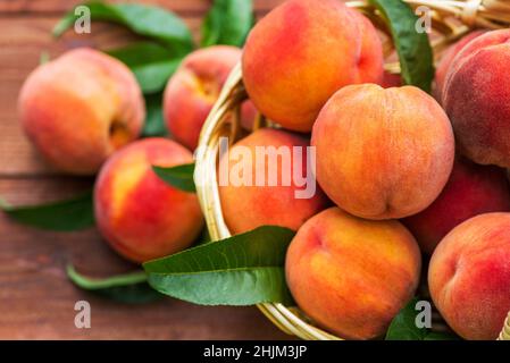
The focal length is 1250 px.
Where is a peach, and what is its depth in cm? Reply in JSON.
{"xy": [383, 150], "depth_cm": 63.7}
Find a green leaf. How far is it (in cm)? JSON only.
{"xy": [227, 270], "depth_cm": 68.4}
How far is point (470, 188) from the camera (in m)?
0.684
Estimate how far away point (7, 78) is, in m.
0.911
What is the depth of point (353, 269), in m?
0.658
